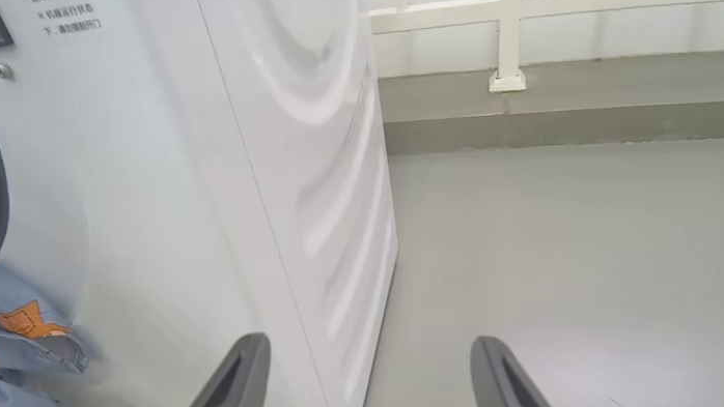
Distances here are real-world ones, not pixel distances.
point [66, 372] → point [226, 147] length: 10 in
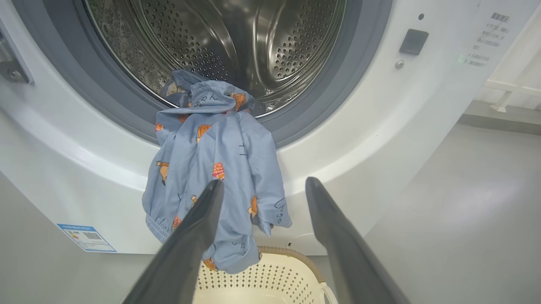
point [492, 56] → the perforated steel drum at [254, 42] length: 18 in
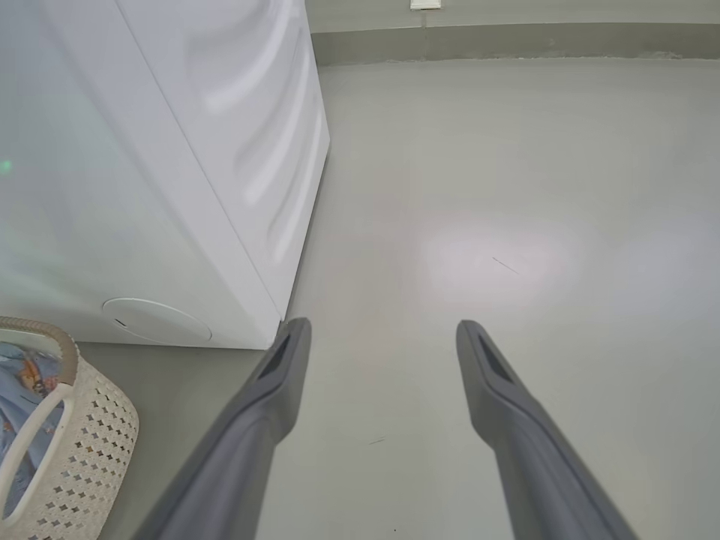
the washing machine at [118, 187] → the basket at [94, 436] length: 9 in
